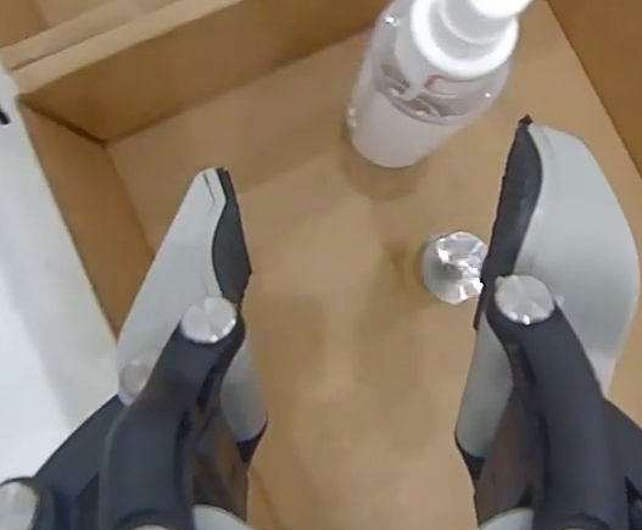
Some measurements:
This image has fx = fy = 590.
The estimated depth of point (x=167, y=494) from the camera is 7.1 cm.
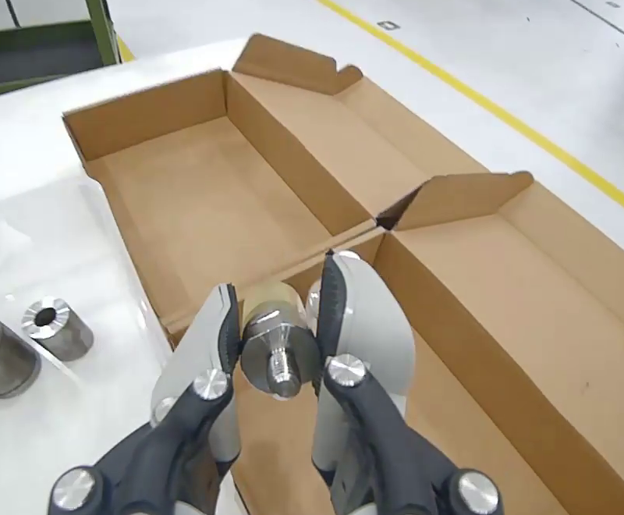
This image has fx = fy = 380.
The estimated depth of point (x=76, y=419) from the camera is 28.6 cm.
